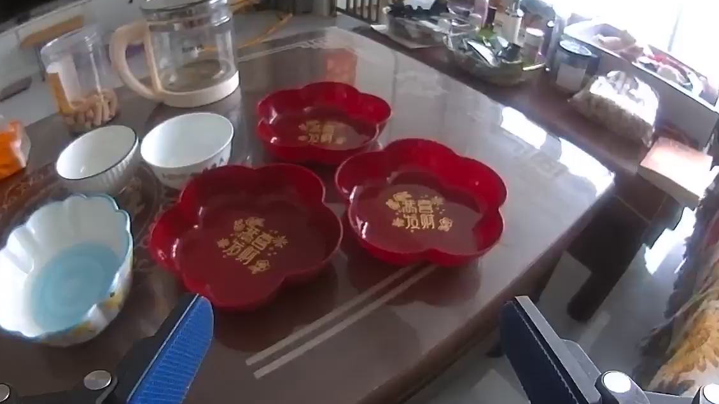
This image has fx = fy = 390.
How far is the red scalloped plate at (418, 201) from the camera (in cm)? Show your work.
True span ≈ 16.5 cm
Edges: (346, 201), (503, 203)
Apparent span = √((503 - 346)² + (203 - 201)²) = 157 px
Distance = focal length · true span / apparent span = 390 · 16.5 / 157 = 41.0 cm
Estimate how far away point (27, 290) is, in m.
0.292
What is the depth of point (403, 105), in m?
0.598
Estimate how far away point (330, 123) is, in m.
0.539
